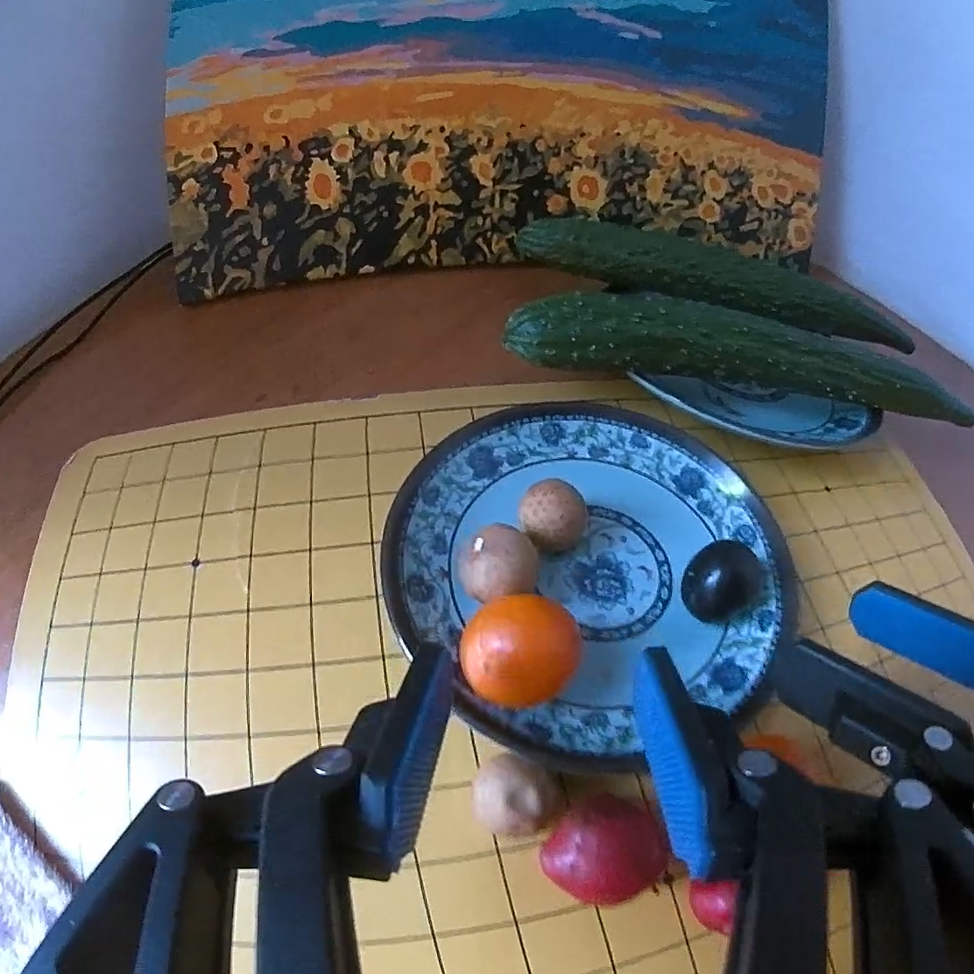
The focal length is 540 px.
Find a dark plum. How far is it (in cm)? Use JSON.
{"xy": [720, 581], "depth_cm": 17.0}
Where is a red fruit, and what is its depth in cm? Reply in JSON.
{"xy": [606, 848], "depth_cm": 11.4}
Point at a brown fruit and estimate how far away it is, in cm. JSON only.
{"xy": [514, 795], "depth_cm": 12.6}
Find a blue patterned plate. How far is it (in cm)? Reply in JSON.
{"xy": [729, 484], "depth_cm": 21.4}
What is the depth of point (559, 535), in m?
0.181
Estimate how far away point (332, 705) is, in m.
0.153
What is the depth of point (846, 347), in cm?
22.5
